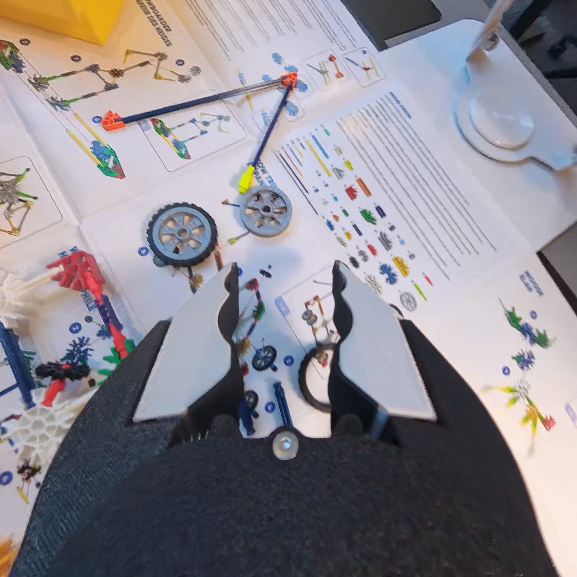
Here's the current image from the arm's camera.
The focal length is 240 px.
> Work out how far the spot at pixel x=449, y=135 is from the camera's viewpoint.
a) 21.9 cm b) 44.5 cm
a
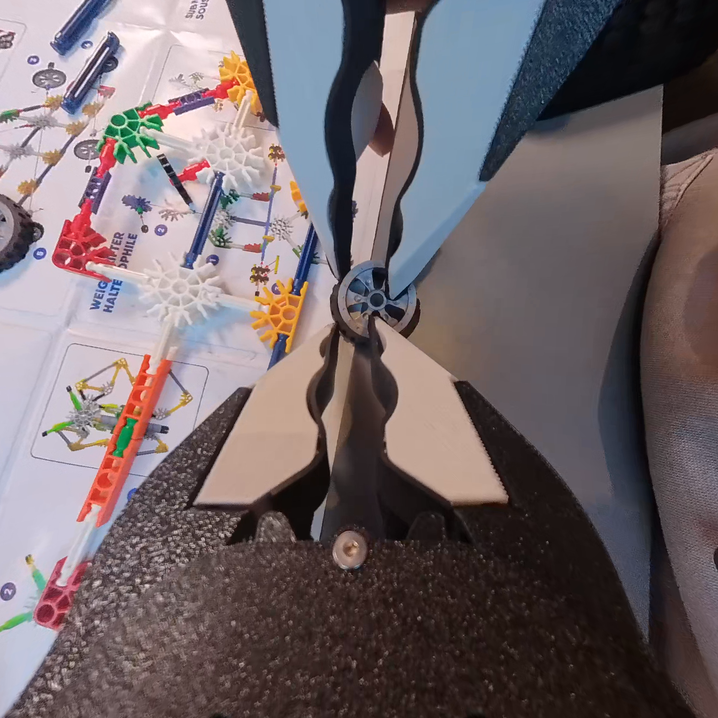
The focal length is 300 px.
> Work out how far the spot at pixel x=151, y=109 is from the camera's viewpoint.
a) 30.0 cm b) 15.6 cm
b
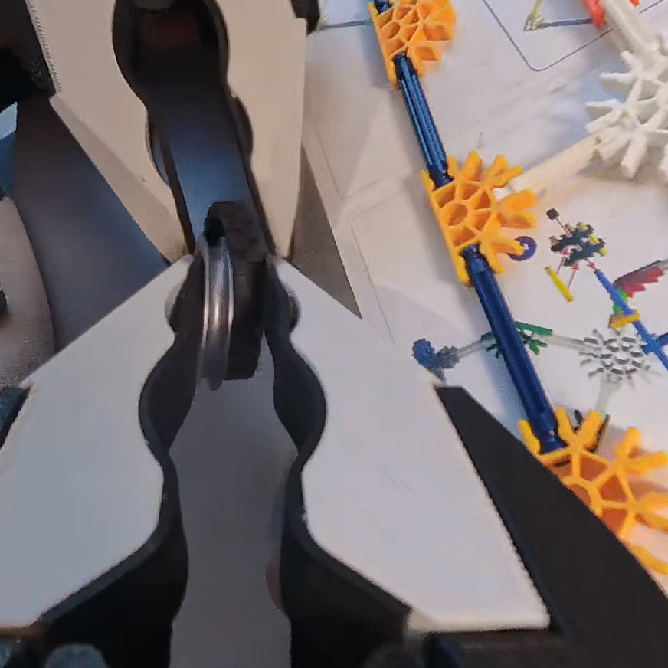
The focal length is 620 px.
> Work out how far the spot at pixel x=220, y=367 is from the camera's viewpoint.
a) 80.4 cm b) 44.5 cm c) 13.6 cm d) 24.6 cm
c
